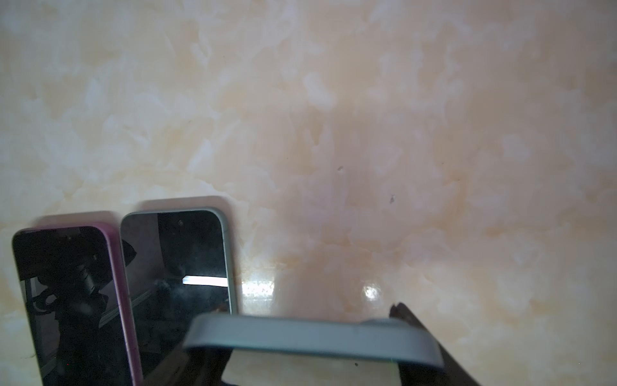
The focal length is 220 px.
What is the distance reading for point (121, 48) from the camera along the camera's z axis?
0.467ft

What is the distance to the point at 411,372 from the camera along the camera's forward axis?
75mm

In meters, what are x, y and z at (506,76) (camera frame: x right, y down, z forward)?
(0.124, -0.068, 0.134)

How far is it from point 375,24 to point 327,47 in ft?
0.104

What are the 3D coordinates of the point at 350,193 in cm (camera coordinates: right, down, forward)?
(2.9, 0.0, 14.4)

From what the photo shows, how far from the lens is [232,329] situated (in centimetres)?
5.7

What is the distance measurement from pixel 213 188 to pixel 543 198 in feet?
0.709

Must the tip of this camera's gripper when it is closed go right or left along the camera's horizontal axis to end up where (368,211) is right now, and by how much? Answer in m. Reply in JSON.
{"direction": "right", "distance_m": 0.042}

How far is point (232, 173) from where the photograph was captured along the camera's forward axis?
14.6 cm

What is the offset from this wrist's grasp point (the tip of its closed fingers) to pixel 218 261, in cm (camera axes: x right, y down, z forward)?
(-5.7, -0.9, 4.7)

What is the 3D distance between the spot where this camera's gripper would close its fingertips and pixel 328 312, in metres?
0.066

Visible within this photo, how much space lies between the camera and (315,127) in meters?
0.141

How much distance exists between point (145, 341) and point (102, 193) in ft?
0.333

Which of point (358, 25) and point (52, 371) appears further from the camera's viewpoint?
point (52, 371)

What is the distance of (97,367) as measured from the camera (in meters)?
0.154

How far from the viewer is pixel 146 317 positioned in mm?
148

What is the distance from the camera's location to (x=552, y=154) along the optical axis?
137 mm

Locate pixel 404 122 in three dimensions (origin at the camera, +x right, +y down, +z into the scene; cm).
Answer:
(6.2, -4.2, 13.9)

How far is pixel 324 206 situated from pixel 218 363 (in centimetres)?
9.4

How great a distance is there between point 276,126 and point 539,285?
201 millimetres

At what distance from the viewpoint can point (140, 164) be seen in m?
0.149

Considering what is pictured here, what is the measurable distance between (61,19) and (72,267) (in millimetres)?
154

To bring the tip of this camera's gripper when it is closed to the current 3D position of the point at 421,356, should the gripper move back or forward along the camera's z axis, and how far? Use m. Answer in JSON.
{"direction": "back", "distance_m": 0.038}
